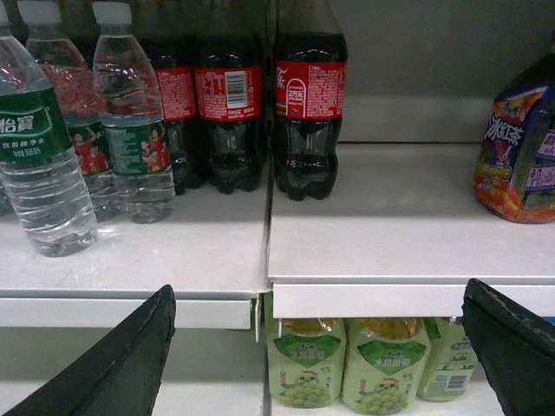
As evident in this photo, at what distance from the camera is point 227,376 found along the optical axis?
1.695ft

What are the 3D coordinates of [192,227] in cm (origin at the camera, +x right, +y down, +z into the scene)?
(-10.5, 1.3, 39.8)

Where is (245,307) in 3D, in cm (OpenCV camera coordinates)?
(-3.5, 8.2, 31.1)

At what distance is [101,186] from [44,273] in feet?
0.352

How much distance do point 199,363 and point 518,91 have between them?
1.802ft

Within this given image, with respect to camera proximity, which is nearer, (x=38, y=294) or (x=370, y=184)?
(x=38, y=294)

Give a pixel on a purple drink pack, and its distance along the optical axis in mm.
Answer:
[520,152], 360 mm

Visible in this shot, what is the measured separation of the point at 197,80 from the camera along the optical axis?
0.400 m

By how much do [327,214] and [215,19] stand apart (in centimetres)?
26.0

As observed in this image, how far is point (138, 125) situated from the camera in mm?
346

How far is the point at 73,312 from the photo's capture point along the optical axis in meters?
0.309

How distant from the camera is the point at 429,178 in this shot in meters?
0.498

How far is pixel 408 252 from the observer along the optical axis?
1.123 feet

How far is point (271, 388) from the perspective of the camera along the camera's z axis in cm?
46.3

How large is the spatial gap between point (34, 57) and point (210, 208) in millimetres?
228

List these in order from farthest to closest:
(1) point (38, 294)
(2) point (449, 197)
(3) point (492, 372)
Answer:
1. (2) point (449, 197)
2. (1) point (38, 294)
3. (3) point (492, 372)

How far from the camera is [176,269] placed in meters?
0.336

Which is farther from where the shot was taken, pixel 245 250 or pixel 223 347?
pixel 223 347
